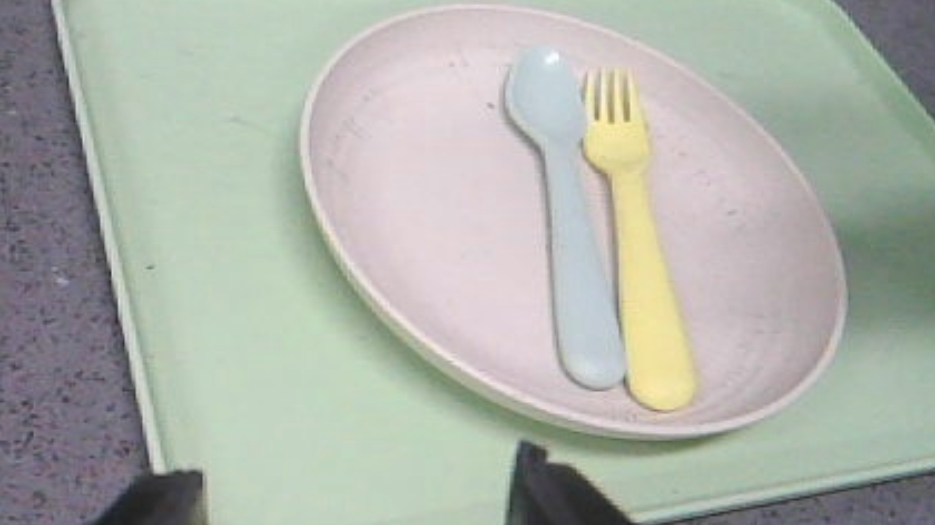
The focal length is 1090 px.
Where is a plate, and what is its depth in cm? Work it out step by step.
Location: (421, 172)
Edges: (311, 93), (832, 354)
Apparent size = √((832 − 311)² + (354 − 93)²) = 583 px
Physical size ≈ 19.7 cm
Depth = focal length × physical size / apparent size = 1090 × 19.7 / 583 = 36.8 cm
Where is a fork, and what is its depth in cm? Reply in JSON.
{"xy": [662, 383], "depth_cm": 36.0}
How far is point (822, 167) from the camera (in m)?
0.476
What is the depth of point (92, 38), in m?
0.407
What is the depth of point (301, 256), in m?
0.367
